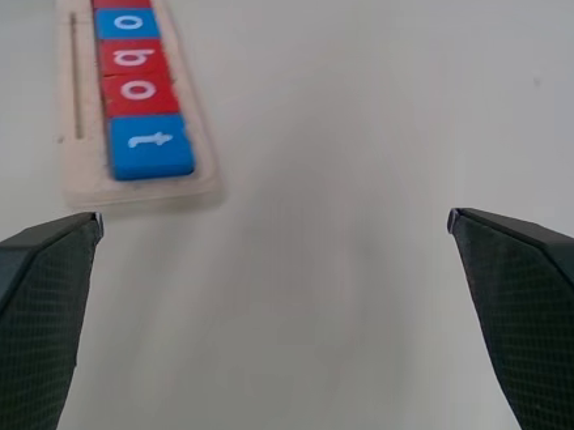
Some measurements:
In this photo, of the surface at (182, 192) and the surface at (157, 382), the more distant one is the surface at (182, 192).
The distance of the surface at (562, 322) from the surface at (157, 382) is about 0.115 m.
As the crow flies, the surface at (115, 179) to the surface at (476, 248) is 0.142 m.
